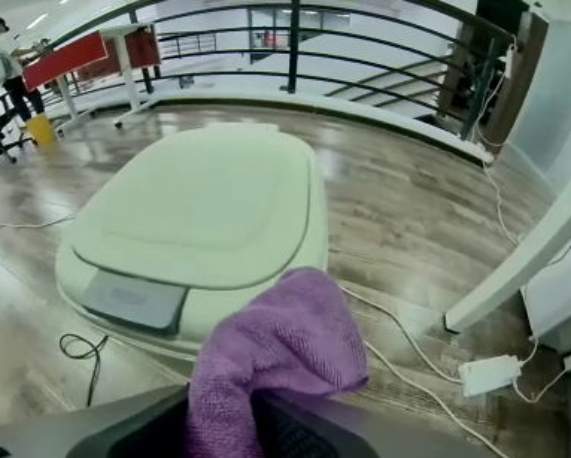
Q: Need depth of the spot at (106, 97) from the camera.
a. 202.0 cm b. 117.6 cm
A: a.
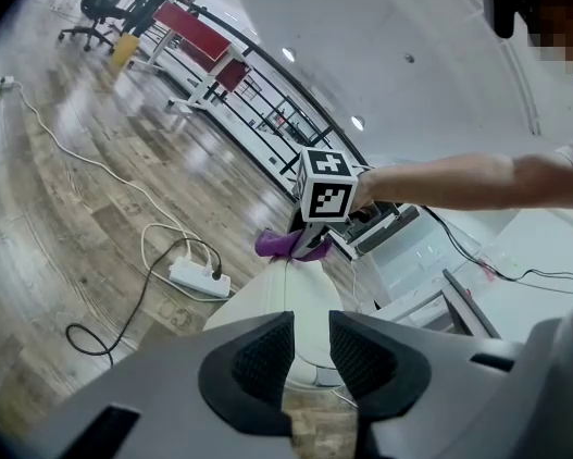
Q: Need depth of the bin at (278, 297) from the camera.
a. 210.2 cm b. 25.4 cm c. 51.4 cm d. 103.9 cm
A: b.
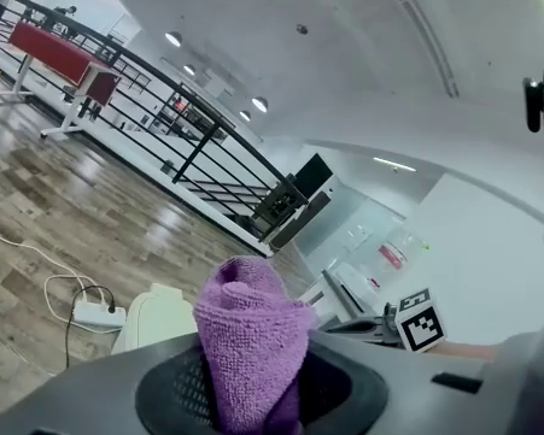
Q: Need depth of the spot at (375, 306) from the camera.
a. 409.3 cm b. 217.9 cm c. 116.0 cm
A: c.
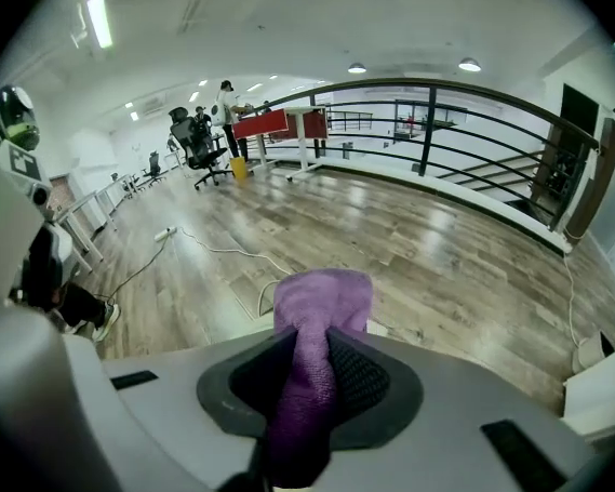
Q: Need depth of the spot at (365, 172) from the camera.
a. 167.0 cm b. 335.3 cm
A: a.
